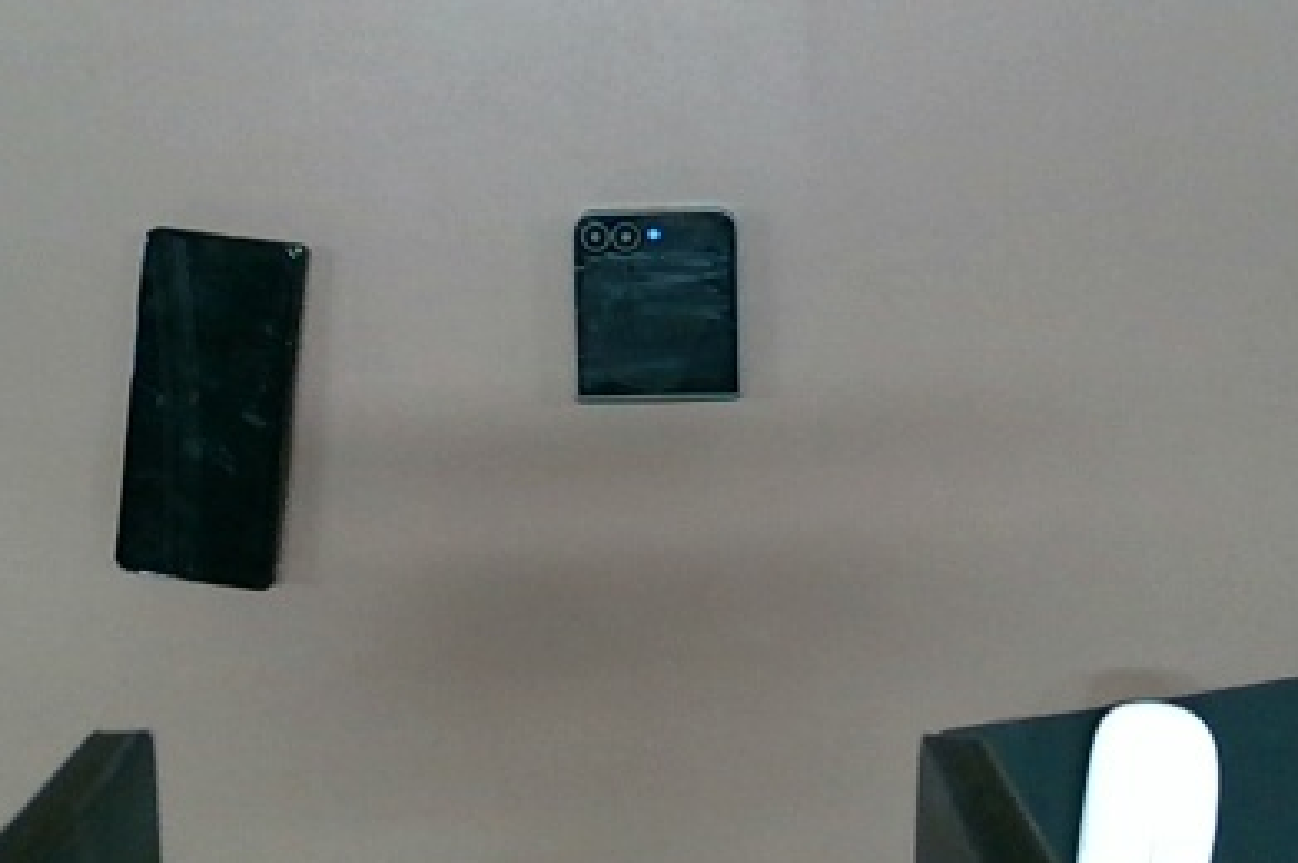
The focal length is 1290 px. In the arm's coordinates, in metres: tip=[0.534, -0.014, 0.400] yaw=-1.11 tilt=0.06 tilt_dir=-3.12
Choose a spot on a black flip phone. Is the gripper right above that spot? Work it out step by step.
Black flip phone: at (652, 267)
Spot straight below the gripper: (623, 287)
Offset right in the picture ≈ 0.012 m
Offset up in the picture ≈ 0.009 m
Picture right, in the arm's axes = (cos(yaw), sin(yaw)) = (cos(-1.11), sin(-1.11)) = (0.445, -0.896)
Picture up, in the arm's axes = (-sin(yaw), cos(yaw)) = (0.896, 0.445)
Move = offset right · picture right + offset up · picture up = 0.012 · (0.445, -0.896) + 0.009 · (0.896, 0.445) = (0.013, -0.007) m
New position = tip + move = (0.534, -0.014) + (0.013, -0.007) = (0.547, -0.021) m
Distance to move = √(0.013² + (-0.007)²) = 0.015 m
Lined up (within 0.02 m)? 0.015 < 0.02, so yes
